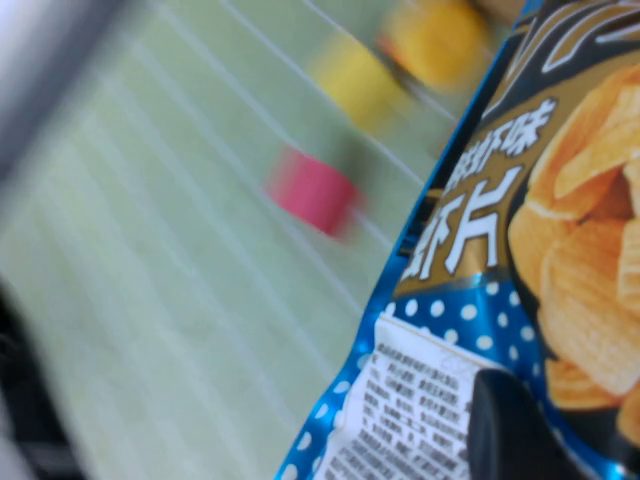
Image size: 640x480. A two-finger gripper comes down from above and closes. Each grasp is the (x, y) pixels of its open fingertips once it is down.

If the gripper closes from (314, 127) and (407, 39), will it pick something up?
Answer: No

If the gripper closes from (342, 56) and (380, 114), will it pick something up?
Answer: Yes

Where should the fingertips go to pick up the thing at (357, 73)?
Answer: [[354, 140], [356, 34]]

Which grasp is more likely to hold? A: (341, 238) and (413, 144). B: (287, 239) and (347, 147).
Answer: B

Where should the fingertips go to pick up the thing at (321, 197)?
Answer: [[299, 237], [349, 158]]

